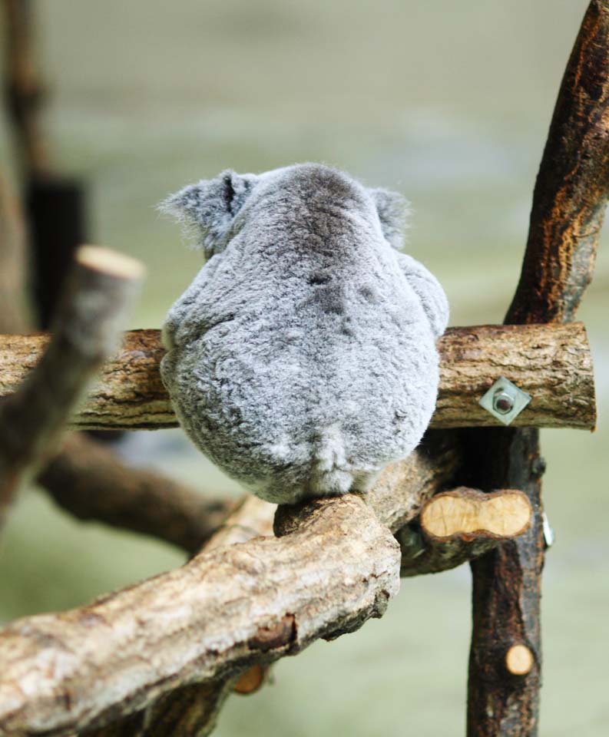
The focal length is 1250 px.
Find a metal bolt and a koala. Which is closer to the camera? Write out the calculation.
Metal bolt: pixel (504, 400), depth ~ 204.3 cm
Koala: pixel (302, 332), depth ~ 182.9 cm
Depths: 182.9 < 204.3
Closer to the camera: koala
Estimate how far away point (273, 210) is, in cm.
191.7
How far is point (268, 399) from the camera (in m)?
1.83
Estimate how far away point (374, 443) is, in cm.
186.4
